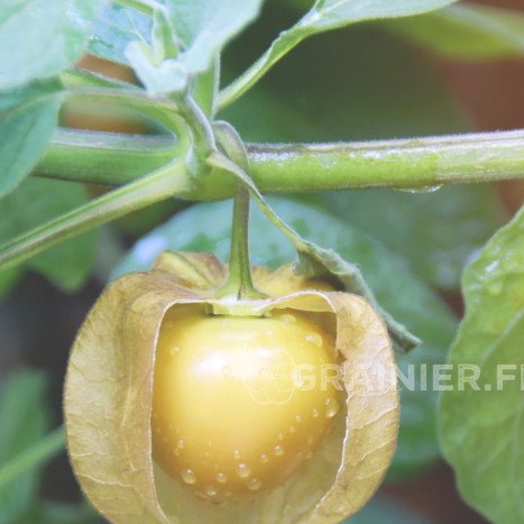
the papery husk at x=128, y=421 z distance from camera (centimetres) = 16.0
